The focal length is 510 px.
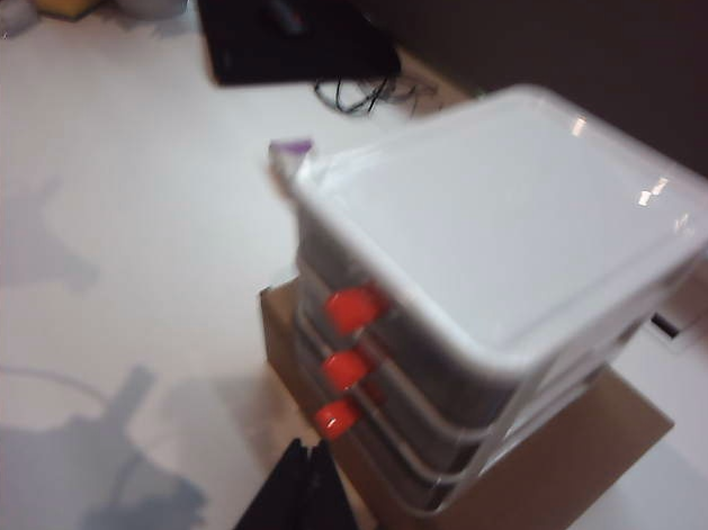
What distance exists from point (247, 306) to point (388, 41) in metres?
0.58

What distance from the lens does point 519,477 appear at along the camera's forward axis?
302 mm

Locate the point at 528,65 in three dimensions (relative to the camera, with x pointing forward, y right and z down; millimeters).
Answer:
(658, 224, -256)

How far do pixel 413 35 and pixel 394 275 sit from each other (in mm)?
731

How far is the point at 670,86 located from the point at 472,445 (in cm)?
48.6

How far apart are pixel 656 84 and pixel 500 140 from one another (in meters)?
0.38

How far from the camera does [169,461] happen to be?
38.6 centimetres

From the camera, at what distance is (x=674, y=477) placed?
40.4 centimetres

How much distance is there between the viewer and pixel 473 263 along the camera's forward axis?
0.21m

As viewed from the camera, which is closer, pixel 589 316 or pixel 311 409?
pixel 589 316

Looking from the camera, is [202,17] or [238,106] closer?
[238,106]

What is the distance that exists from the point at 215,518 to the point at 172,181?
15.20 inches

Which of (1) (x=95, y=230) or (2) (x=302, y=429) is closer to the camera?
(2) (x=302, y=429)

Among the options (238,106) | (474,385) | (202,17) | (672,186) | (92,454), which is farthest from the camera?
(202,17)

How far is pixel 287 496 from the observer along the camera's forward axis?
8.2 cm

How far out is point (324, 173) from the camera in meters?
0.24

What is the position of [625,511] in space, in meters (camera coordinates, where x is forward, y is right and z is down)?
(0.384, 0.203, 0.185)

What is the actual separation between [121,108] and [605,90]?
0.61 metres

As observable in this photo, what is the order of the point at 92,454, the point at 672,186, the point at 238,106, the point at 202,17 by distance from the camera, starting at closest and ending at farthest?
the point at 672,186 < the point at 92,454 < the point at 238,106 < the point at 202,17

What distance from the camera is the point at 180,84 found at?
0.75m

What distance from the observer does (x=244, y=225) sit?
56.4cm

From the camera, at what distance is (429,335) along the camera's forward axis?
0.18 metres

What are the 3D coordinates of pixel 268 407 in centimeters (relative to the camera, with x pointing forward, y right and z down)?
(41.9, -7.0, 11.7)
